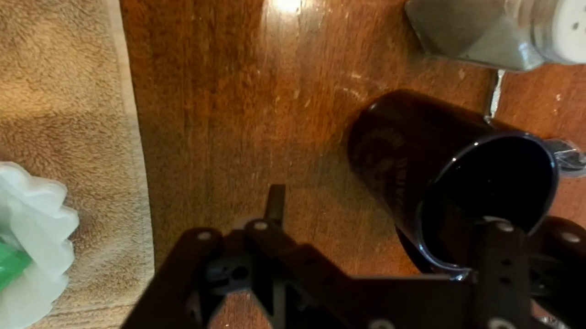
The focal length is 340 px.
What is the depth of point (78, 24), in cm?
17.5
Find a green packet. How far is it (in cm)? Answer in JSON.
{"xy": [15, 259], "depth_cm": 19.1}
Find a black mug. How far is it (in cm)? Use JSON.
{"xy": [412, 135], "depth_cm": 18.8}
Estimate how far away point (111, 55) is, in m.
0.18
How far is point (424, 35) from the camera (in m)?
0.22
